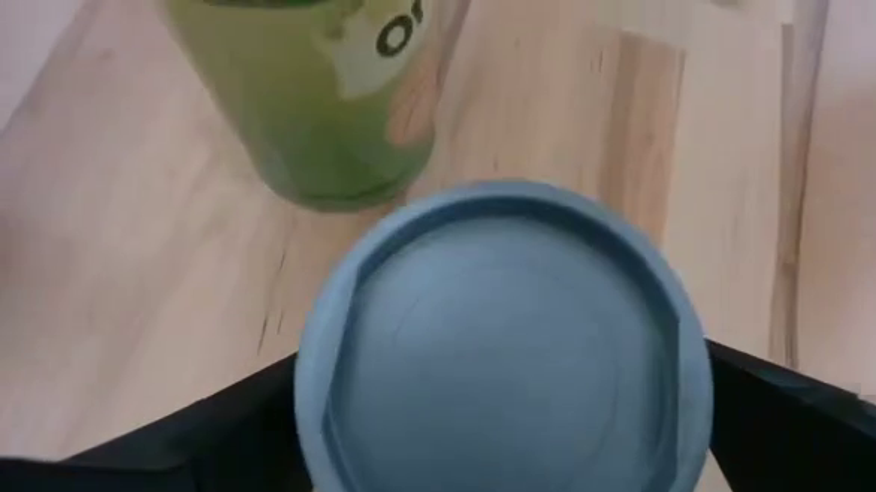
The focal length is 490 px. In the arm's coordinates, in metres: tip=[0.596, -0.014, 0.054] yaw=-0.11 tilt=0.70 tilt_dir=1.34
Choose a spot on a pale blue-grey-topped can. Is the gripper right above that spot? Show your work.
Pale blue-grey-topped can: pixel (503, 371)
Spot straight below the gripper: (522, 353)
Gap right in the image ~ -0.008 m
Gap up in the image ~ -0.007 m
Image right, in the arm's axes = (cos(yaw), sin(yaw)) = (cos(-0.11), sin(-0.11)) = (0.994, -0.110)
Image up, in the arm's axes = (-sin(yaw), cos(yaw)) = (0.110, 0.994)
Move = gap right * image right + gap up * image up = -0.008 * (0.994, -0.110) + (-0.007) * (0.110, 0.994) = (-0.009, -0.006) m
New position = tip + move = (0.596, -0.014) + (-0.009, -0.006) = (0.587, -0.020) m
Distance to move = sqrt((-0.009)**2 + (-0.006)**2) = 0.011 m
Lined up (within 0.02 m)? 0.011 < 0.02, so yes
